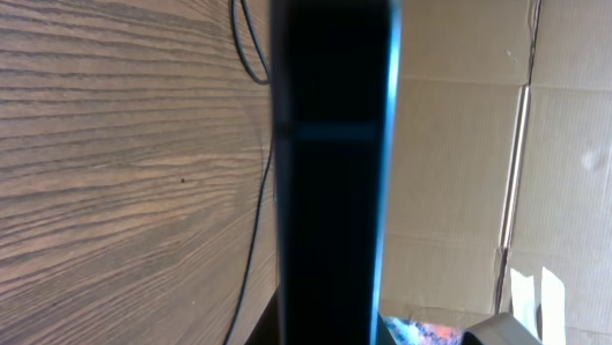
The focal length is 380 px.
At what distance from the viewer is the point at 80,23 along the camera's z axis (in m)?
0.214

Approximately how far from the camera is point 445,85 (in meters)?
0.868

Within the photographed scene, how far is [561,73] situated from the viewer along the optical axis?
0.799 meters

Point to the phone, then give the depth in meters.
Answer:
(333, 161), 0.048 meters

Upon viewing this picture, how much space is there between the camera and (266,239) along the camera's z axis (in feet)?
1.811

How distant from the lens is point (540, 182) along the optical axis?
0.841m

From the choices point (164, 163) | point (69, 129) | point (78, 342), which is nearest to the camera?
point (69, 129)

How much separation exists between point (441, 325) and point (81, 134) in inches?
37.55

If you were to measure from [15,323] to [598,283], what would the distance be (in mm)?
1060

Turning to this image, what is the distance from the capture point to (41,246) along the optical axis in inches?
8.15

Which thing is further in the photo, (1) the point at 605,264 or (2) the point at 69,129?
(1) the point at 605,264

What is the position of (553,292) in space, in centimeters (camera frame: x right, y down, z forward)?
(59.2, 28.7, 86.5)

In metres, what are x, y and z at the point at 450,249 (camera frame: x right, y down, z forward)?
(0.359, 0.190, 0.915)

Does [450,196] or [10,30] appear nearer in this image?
[10,30]

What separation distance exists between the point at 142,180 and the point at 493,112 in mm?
808

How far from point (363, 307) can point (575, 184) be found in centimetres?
98.0

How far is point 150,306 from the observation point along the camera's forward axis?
304mm

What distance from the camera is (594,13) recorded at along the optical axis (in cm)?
76.7
